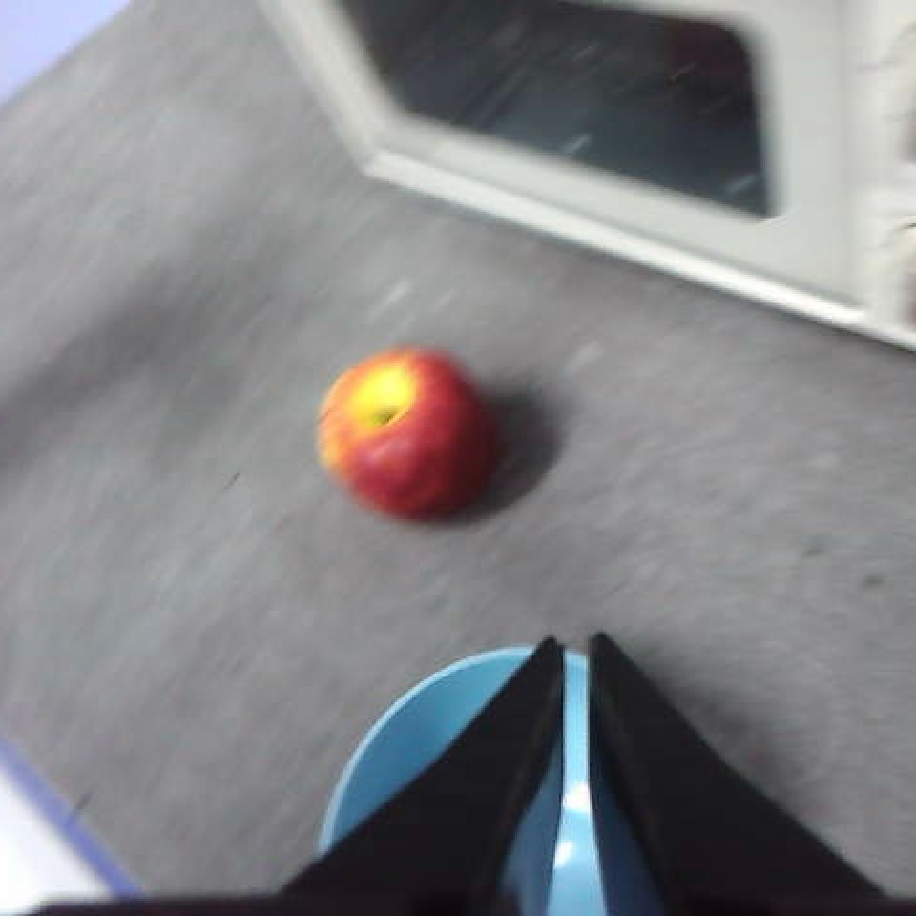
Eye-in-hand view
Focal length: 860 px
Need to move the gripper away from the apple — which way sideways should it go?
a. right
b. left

a.

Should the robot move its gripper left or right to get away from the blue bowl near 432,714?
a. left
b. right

b.

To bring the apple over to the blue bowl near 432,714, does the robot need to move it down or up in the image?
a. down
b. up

a.

